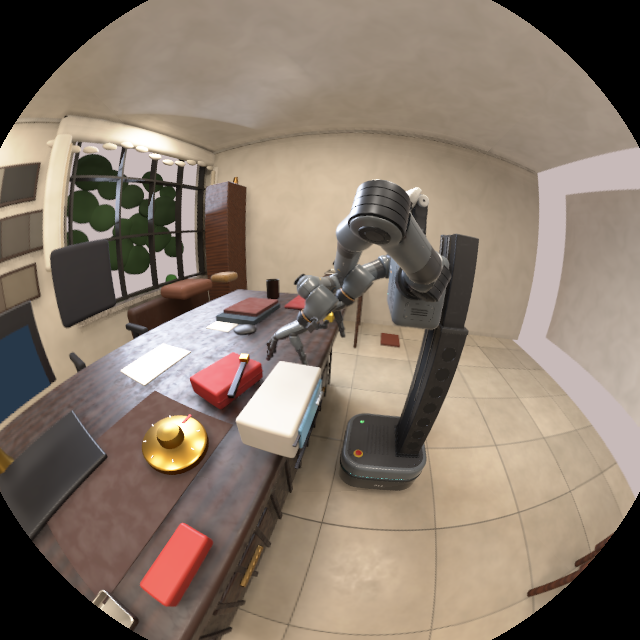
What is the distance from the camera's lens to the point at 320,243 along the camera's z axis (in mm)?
3086

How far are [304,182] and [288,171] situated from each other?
33.5cm

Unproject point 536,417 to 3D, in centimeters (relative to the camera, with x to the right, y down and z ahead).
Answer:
(203.5, 91.6, 118.0)

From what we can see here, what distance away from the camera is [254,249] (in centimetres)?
334.2

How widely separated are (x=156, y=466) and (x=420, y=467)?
1089 millimetres

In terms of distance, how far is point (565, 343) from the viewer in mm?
2217

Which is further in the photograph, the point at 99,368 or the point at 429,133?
the point at 429,133

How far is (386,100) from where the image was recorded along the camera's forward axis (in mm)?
1479

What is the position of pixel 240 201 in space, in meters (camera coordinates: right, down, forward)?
(-1.248, -1.860, 2.936)

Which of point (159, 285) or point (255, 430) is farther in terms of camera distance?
point (159, 285)

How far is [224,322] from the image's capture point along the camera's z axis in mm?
1118

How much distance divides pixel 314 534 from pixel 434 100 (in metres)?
3.648

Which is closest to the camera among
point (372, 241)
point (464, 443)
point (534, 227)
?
point (372, 241)

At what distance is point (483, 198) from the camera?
88.29 inches

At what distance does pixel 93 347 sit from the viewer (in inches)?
63.05

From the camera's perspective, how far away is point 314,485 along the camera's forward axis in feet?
3.216

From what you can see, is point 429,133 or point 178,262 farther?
point 178,262

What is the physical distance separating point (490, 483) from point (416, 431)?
822 mm

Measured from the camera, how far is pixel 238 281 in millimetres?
3314

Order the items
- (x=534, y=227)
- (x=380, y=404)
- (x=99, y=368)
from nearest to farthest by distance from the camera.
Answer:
(x=99, y=368) → (x=380, y=404) → (x=534, y=227)

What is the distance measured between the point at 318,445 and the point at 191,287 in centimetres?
192.3

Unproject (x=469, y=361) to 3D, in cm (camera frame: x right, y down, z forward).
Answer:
(183.9, 51.1, 222.8)

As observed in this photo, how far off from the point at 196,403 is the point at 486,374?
268.7cm
